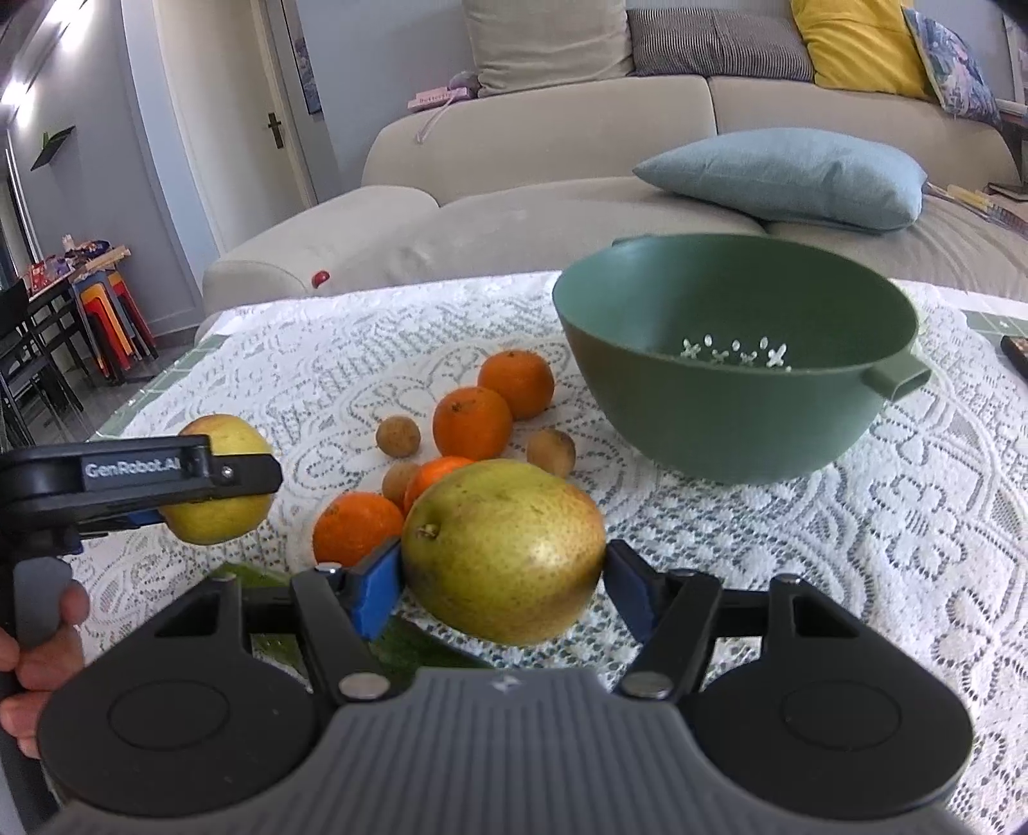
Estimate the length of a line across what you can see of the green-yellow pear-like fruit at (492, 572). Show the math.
Real size ~ 5.0 cm
Endpoints: (465, 633), (539, 468)
Size in pixels = sqrt((539 - 465)**2 + (633 - 468)**2) = 181 px
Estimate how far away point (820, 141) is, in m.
0.499
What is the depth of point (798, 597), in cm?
7.3
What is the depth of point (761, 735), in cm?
4.3
